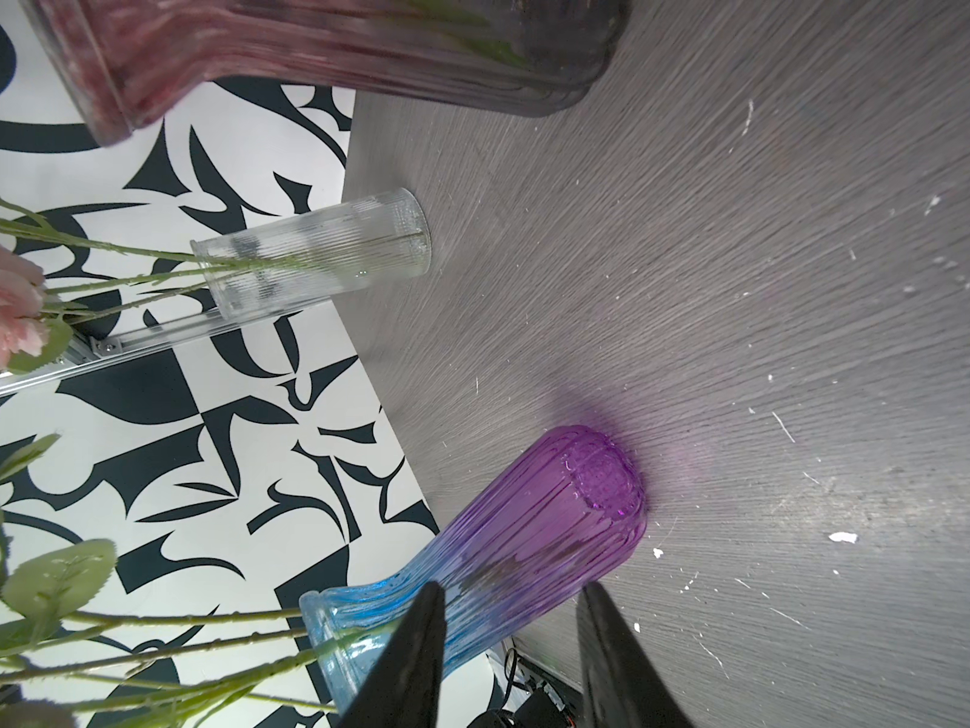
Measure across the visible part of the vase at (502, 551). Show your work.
Physical span ≈ 21.7 cm
Edge pixels: (323, 672), (633, 465)
Apparent span = √((633 - 323)² + (672 - 465)²) = 373 px
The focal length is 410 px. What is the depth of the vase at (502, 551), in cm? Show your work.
Distance = focal length · physical span / apparent span = 410 · 21.7 / 373 = 23.9 cm
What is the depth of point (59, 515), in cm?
62.6
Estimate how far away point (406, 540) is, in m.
0.847
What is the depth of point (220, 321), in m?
0.783
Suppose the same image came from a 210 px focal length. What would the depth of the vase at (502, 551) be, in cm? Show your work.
Distance = focal length · physical span / apparent span = 210 · 21.7 / 373 = 12.2 cm
